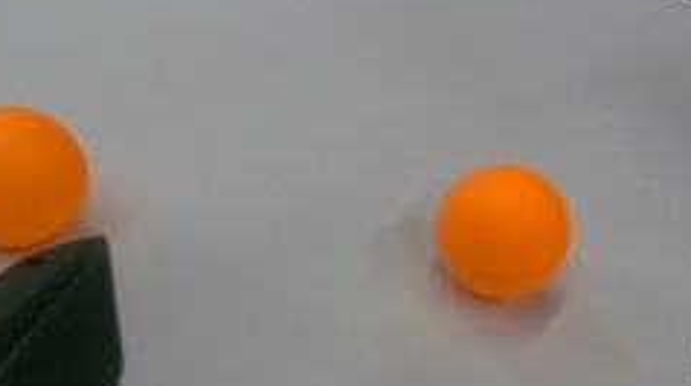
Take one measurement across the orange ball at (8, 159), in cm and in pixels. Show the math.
Actual size ≈ 3.8 cm
Opposite edges: (8, 105), (8, 245)
Size in pixels = 245 - 105 = 140 px
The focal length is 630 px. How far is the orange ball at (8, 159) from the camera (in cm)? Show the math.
Distance from the camera = focal length * actual size / size in pixels = 630 * 3.8 / 140 = 17.1 cm
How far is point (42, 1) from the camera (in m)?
0.298
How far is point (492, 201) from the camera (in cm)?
17.3
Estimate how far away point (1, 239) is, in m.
0.170
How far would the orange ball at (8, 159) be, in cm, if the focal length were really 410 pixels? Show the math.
Distance from the camera = focal length * actual size / size in pixels = 410 * 3.8 / 140 = 11.1 cm
